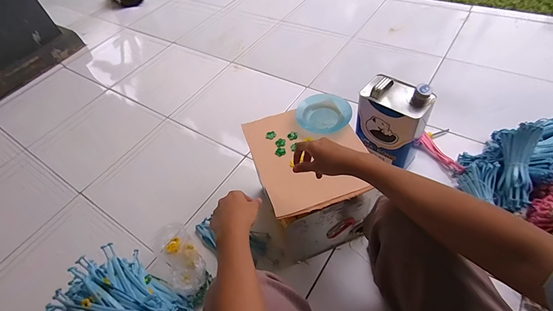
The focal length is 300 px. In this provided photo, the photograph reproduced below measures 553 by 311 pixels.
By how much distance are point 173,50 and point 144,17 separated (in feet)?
1.939

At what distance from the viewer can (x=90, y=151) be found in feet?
4.423

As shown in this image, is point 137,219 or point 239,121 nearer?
point 137,219

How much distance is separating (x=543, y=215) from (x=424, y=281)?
501 millimetres

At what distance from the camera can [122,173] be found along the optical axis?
3.191 feet

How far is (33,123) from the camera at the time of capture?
4.068ft

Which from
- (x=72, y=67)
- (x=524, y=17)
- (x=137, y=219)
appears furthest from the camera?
(x=72, y=67)

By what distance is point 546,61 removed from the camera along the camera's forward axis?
1.263m

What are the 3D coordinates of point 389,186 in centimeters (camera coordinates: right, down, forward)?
(14.5, 4.0, 38.5)

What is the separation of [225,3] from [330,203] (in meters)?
1.425

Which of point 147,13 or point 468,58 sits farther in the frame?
point 147,13

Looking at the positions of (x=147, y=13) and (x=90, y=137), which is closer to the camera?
(x=90, y=137)

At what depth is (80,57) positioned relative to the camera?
1.482 metres

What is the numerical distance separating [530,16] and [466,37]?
0.239 metres

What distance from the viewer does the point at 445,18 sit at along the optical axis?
1.303 metres

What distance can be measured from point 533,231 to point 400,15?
144.2cm

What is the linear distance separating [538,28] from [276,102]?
109.4 cm

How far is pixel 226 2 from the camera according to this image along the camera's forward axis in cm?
161.6

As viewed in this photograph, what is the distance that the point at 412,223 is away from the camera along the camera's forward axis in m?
0.370

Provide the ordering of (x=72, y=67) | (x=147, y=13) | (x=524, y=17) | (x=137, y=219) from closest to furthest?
(x=137, y=219) → (x=524, y=17) → (x=72, y=67) → (x=147, y=13)

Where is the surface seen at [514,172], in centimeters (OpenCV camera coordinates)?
(57.3, 4.0, 72.4)

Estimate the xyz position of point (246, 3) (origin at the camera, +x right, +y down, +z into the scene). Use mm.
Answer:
(-163, -814, 1608)

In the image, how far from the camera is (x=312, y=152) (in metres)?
0.478
